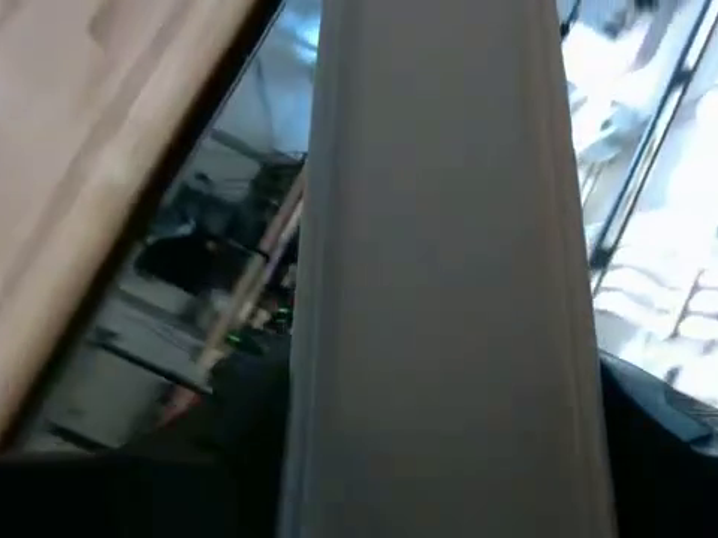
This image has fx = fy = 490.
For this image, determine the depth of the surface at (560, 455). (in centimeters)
7.4 centimeters or so.
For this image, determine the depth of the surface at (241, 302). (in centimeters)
258.4 centimeters or so.
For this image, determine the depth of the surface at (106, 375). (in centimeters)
290.1 centimeters or so.
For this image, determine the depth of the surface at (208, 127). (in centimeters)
48.7 centimeters or so.
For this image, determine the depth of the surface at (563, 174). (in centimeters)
8.8 centimeters or so.
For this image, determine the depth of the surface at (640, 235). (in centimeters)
300.9 centimeters or so.
